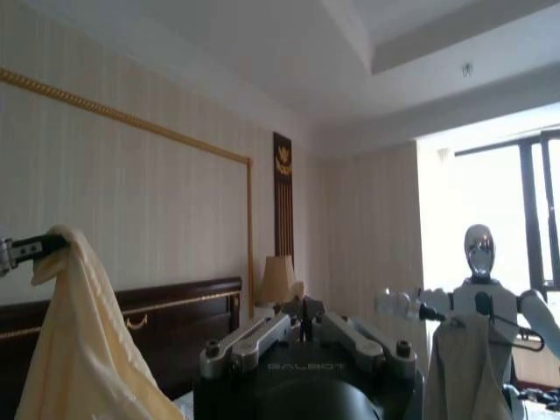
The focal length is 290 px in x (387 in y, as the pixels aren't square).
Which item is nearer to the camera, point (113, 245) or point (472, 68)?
point (113, 245)

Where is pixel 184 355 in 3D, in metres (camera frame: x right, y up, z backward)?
(-0.675, -0.719, -1.921)

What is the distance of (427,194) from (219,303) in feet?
9.160

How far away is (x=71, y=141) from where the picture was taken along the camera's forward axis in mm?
1502

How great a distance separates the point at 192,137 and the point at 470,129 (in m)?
2.859

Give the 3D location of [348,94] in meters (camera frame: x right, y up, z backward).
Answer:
(0.661, 0.909, -2.890)

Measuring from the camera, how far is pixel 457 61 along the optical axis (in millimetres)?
2421

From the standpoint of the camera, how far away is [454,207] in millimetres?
3921

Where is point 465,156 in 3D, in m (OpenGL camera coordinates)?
(2.609, 0.623, -4.057)

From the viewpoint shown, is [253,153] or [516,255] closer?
[253,153]

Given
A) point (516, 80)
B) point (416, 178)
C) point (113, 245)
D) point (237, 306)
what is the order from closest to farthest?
point (113, 245) → point (237, 306) → point (516, 80) → point (416, 178)

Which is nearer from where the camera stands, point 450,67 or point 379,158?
point 450,67

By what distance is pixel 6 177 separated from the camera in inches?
50.68

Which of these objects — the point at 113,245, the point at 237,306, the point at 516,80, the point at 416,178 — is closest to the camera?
the point at 113,245

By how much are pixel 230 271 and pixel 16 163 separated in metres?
1.426

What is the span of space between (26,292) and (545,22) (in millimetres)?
3419

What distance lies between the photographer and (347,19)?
2.036 m

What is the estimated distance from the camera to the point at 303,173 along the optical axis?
3432 mm

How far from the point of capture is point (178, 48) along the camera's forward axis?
6.667 ft

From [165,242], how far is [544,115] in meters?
3.574

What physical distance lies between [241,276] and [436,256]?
2643 mm

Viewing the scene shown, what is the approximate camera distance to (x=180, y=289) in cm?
191.6

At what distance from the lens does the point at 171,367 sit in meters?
1.844
